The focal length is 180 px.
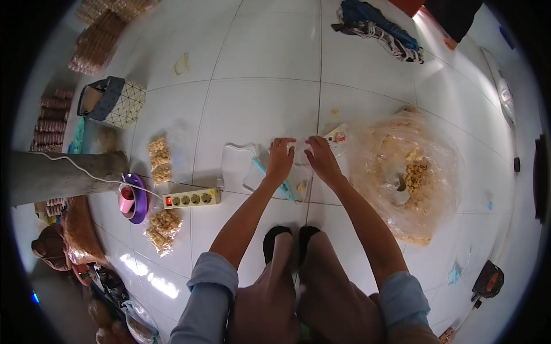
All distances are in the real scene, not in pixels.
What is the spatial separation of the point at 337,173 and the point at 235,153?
317 mm

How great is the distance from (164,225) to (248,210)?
41.4 centimetres

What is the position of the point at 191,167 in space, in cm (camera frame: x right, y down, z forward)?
(-30.0, -4.0, 55.9)

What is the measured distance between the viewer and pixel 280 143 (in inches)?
17.46

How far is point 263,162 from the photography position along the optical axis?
53.3 cm

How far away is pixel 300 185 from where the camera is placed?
52.6 cm

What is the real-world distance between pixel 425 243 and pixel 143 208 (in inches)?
44.39

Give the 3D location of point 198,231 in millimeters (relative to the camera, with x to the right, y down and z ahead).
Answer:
(-285, 191, 568)

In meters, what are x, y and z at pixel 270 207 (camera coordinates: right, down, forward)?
(-0.022, 0.089, 0.534)

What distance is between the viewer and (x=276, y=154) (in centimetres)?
42.3

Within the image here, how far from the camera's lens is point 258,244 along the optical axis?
1.713 ft

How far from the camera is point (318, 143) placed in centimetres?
43.2

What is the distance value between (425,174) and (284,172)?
1.620 ft

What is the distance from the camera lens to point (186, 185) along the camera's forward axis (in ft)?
1.848

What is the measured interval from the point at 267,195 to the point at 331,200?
239 mm

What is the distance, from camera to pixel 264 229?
533mm

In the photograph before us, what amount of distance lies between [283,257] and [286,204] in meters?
0.208

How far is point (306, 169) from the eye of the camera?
1.720 ft
